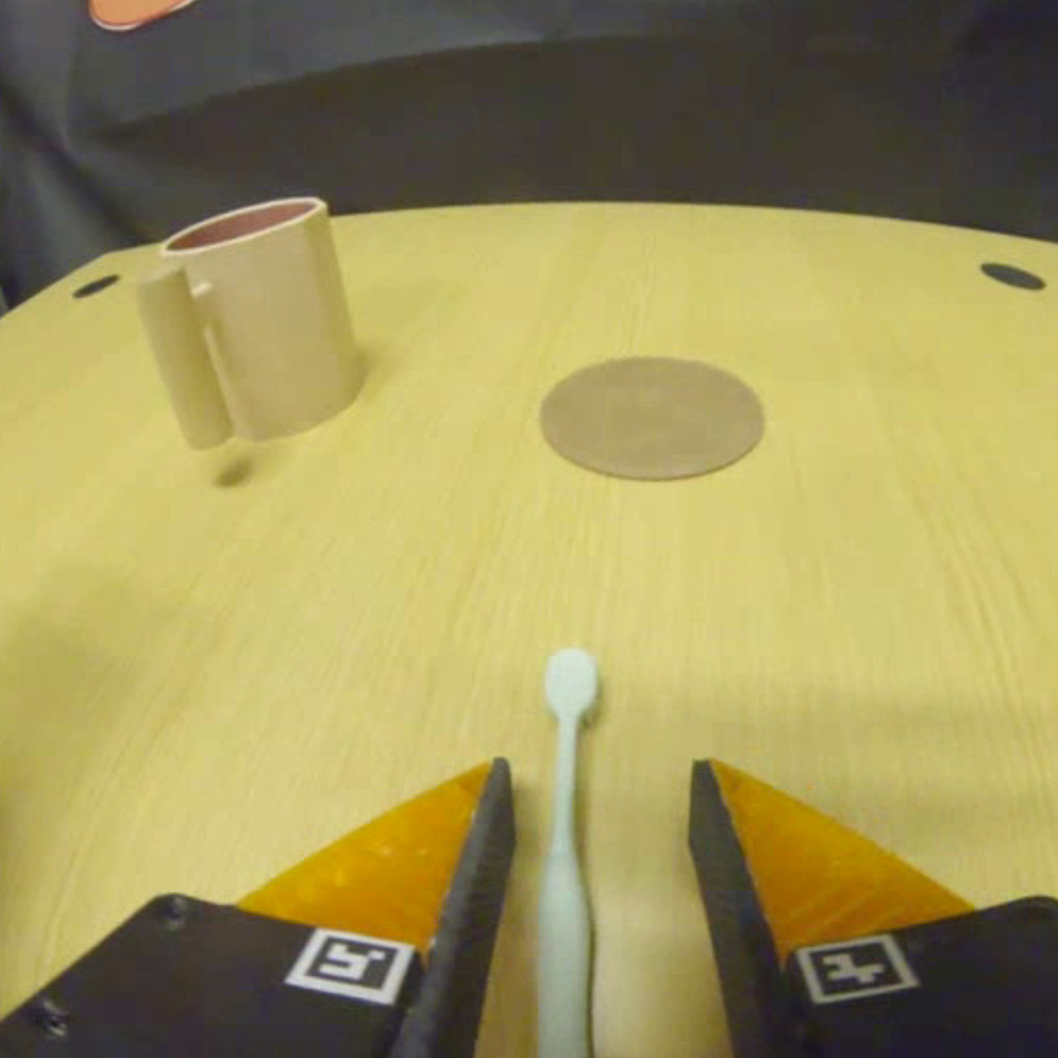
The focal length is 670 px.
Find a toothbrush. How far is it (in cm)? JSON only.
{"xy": [564, 897], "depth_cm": 12.4}
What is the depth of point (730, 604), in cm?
20.2
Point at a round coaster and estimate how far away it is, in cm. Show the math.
Pixel: (648, 415)
Edges: (541, 417), (761, 417)
Apparent span = 761 − 541 = 220 px
Real span ≈ 9.6 cm
Distance = focal length × real span ÷ apparent span = 670 × 9.6 ÷ 220 = 29.2 cm
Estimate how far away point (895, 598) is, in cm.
20.2
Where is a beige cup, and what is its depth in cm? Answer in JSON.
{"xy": [246, 321], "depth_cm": 24.2}
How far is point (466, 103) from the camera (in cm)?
53.8
